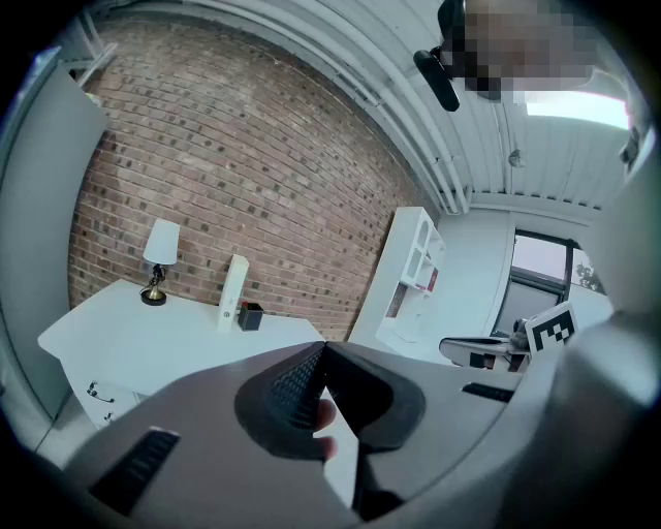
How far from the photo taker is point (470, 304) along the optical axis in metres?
1.537

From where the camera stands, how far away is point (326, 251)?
1114mm

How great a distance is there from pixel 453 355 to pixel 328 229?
1.004m

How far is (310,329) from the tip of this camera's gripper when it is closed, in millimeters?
951

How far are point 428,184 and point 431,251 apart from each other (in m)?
0.961

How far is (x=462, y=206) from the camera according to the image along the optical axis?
167.0 centimetres

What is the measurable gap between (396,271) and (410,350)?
2.210 ft

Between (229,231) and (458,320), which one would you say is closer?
(229,231)

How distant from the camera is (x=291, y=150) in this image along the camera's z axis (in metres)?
0.806

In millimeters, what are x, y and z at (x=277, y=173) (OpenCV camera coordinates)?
(-297, -525, 802)

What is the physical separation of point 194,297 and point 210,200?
52.1 cm

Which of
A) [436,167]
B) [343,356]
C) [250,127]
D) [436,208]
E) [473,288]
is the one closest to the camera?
[343,356]

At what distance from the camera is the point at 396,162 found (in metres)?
1.346

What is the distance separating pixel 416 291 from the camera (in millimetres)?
1669

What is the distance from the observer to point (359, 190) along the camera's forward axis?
1160 mm

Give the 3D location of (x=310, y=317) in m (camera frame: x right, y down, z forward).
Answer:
(-0.142, 0.418, 1.161)

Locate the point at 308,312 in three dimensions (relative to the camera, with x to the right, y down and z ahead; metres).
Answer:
(-0.155, 0.369, 1.140)

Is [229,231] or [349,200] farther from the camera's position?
[349,200]

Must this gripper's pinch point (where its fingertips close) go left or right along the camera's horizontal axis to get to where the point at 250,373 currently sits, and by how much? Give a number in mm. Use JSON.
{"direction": "left", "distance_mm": 45}

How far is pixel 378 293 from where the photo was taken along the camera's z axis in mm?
1289

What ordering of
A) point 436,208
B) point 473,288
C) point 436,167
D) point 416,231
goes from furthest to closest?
point 436,208
point 473,288
point 436,167
point 416,231

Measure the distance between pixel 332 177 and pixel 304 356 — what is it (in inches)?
44.43

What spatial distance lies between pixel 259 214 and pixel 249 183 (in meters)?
0.180

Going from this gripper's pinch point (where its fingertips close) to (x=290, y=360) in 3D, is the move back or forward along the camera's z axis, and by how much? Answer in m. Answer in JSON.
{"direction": "back", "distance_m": 0.031}

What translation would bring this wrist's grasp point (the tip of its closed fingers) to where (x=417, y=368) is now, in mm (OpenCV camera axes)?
(38, 1, -45)

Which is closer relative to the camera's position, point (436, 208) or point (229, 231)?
point (229, 231)

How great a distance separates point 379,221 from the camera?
53.61 inches
